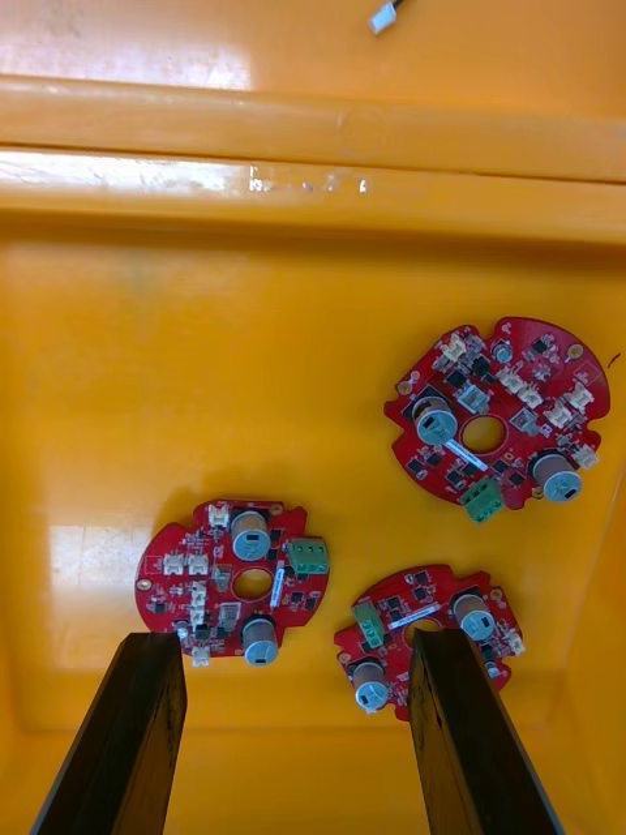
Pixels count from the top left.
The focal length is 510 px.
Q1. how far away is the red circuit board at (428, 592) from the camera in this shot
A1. About 254 mm from the camera.

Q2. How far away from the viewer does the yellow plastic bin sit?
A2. I'd estimate 182 mm.

